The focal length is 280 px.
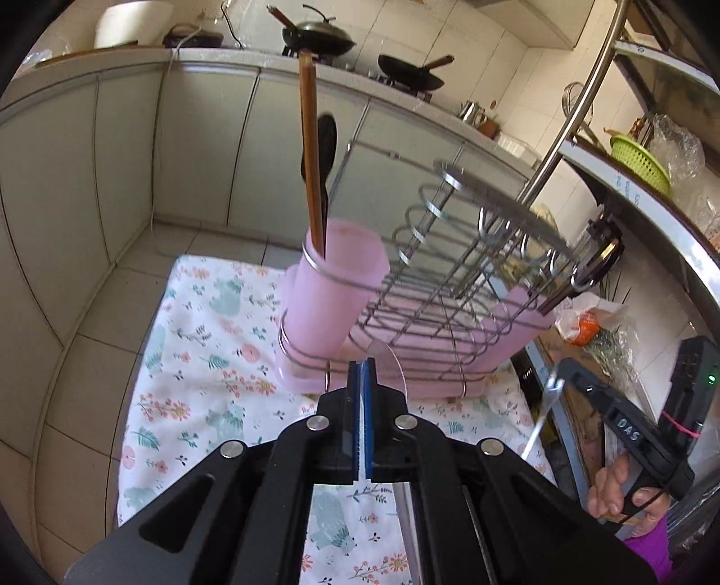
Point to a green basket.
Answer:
[640, 162]

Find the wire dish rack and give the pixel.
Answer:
[450,288]

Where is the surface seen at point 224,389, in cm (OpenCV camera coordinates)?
(-13.2, 8.9, 23.4)

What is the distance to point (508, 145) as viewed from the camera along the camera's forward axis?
0.98 m

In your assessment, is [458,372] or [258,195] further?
[258,195]

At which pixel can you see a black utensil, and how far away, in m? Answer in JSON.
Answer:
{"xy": [329, 148], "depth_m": 0.153}

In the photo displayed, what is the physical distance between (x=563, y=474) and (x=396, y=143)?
3.484 ft

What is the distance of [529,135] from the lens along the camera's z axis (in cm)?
97.9

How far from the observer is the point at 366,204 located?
105.5 cm

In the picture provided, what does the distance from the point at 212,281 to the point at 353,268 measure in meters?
0.22

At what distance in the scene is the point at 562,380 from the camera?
18.9cm

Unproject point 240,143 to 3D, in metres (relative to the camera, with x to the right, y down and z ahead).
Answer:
(-0.425, -0.542, 0.804)

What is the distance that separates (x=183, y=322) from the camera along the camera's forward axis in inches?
10.14

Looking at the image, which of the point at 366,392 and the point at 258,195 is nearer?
the point at 366,392

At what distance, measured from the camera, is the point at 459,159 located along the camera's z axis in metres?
0.93

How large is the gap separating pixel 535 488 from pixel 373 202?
1.09 meters

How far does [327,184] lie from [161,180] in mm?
697

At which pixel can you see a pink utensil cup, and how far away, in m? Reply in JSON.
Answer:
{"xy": [336, 288], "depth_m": 0.175}

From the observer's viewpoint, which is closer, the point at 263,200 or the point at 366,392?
the point at 366,392

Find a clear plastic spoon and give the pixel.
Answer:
(390, 369)

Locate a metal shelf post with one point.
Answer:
(571,117)

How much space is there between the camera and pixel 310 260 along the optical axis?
17.0 cm

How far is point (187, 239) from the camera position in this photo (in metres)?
0.98
